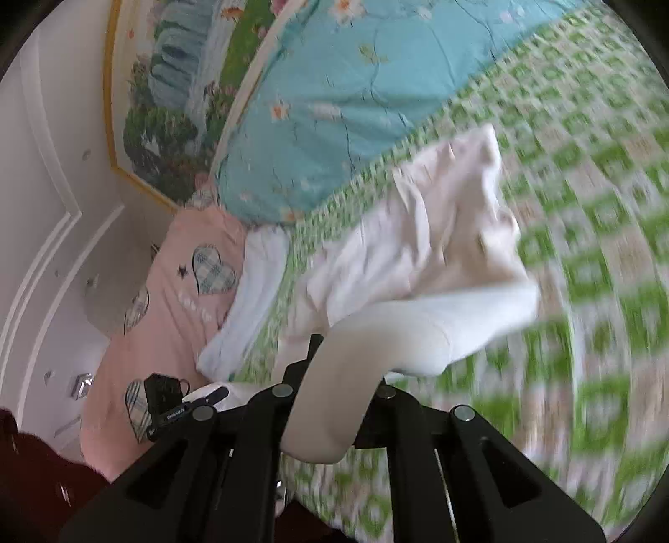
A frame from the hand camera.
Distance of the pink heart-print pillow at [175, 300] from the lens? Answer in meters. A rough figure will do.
0.75 m

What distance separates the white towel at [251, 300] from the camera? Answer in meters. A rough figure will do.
0.87 m

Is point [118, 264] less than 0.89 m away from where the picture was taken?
No

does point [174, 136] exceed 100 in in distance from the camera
No

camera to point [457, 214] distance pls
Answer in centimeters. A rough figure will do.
29 cm

